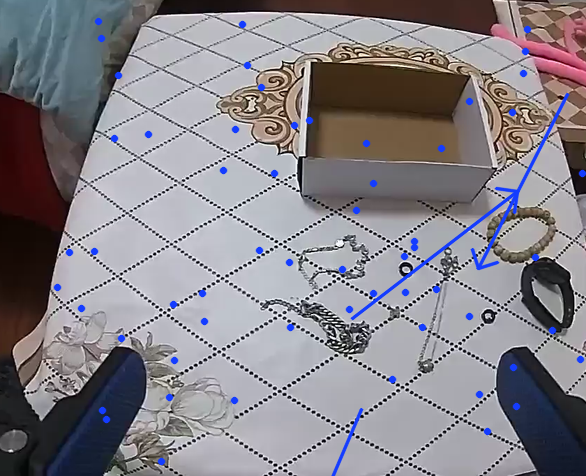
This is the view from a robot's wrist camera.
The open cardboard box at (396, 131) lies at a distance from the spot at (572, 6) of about 88 cm.
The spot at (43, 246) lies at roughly 87 cm from the camera.
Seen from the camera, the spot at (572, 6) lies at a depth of 83 cm.
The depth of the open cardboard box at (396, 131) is 45 cm.
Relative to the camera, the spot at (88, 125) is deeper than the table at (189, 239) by 6 cm.
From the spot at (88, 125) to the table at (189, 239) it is 21 cm.
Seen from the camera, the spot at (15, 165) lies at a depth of 54 cm.
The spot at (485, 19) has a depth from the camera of 118 cm.
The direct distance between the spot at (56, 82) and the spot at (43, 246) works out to 58 cm.
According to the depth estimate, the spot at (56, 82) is 41 cm from the camera.
